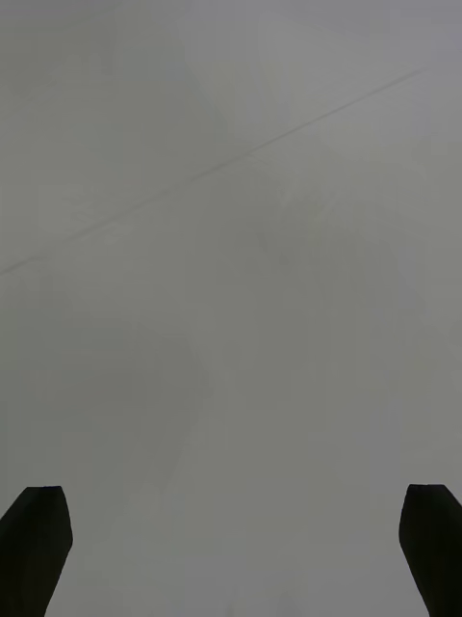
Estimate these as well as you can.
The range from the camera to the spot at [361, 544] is 0.209 metres.
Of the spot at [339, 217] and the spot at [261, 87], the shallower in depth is the spot at [339, 217].
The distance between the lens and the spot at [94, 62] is 0.341 metres.
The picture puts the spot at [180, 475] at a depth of 0.233 metres.
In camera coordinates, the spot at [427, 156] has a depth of 0.268 metres.
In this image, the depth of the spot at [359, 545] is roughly 0.209 metres.
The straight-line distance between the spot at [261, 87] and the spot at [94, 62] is 0.159 metres.
